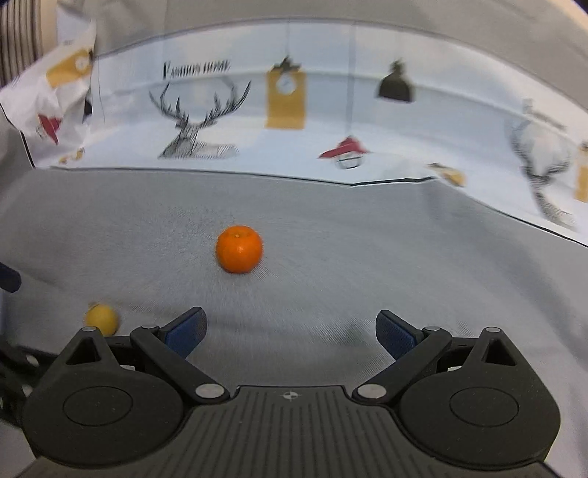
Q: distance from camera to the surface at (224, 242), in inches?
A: 8.1 in
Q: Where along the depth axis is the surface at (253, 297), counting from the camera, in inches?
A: 7.7 in
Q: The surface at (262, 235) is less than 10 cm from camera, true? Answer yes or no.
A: No
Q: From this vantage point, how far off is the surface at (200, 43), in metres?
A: 0.339 m
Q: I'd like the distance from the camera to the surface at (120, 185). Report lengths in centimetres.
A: 30.0 cm
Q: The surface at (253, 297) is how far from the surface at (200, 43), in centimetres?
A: 41.3 cm
